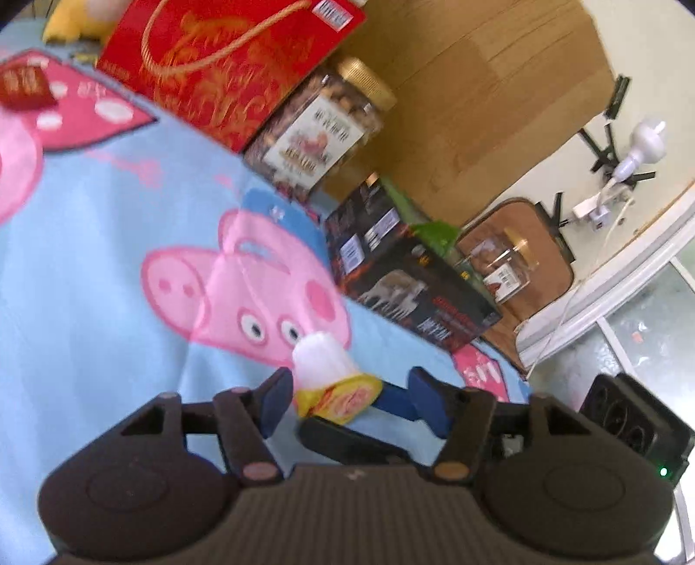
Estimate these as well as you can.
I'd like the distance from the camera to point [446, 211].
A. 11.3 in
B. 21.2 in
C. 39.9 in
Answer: B
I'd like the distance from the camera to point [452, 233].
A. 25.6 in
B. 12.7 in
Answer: B
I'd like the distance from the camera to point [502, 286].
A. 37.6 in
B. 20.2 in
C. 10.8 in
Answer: B
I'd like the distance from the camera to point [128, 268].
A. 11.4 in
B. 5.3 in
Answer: B
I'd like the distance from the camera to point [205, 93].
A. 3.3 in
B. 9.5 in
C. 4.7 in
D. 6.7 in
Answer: B
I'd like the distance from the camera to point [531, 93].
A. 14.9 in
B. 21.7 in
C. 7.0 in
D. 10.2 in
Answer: A
